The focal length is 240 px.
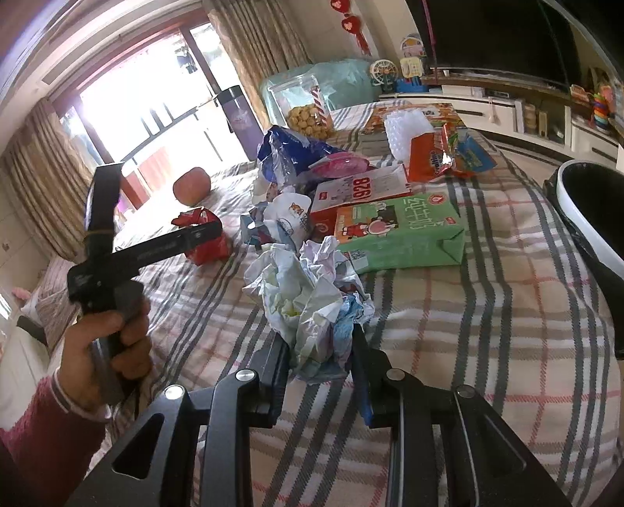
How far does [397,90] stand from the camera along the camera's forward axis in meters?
1.482

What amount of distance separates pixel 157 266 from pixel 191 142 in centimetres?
363.5

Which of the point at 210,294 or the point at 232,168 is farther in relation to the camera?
the point at 232,168

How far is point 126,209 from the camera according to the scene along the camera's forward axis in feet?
6.127

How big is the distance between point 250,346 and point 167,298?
0.546ft

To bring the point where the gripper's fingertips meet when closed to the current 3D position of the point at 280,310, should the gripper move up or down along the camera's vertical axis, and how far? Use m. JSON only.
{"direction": "up", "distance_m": 0.019}

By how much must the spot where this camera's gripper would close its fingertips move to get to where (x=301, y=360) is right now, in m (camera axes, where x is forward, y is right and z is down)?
(-0.032, -0.008, 0.003)

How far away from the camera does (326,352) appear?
0.326ft

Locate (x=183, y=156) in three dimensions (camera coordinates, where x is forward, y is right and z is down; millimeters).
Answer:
(2965, -2015, -1686)

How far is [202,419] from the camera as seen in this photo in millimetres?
61

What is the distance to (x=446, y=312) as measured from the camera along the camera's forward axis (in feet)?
0.395

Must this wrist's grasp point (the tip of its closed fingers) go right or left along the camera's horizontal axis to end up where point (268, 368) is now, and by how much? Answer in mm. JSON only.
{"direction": "left", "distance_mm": 19}

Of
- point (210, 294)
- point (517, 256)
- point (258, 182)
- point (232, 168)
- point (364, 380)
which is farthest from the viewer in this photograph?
point (232, 168)

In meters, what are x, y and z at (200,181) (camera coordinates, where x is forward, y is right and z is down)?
(0.461, -0.255, -0.189)

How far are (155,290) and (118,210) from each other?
2245 mm

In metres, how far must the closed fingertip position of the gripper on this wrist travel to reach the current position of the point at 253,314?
0.076

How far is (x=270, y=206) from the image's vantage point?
0.617 ft

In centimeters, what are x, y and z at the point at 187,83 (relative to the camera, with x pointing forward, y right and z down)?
(229.6, -184.1, -263.3)

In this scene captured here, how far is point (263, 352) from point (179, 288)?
8.83 inches

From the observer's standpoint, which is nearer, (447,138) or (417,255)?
(417,255)

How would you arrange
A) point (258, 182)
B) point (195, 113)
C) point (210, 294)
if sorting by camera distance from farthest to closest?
point (195, 113) > point (258, 182) > point (210, 294)

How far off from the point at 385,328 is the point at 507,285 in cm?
8.6

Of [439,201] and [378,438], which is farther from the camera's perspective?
[439,201]

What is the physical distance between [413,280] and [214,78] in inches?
109.00

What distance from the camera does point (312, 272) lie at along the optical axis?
106 mm

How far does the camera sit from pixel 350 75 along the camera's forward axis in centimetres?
151.7

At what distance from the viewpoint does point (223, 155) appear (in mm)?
3289
